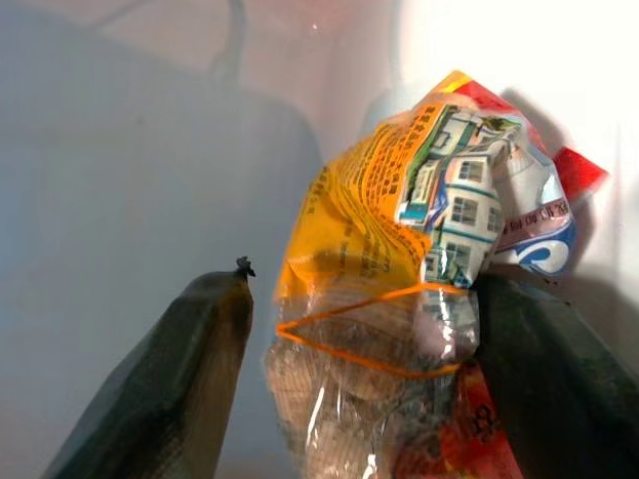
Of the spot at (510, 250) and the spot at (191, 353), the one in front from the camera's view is the spot at (191, 353).
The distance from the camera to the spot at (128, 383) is 0.063 m.
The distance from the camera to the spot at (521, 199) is 0.091 m.
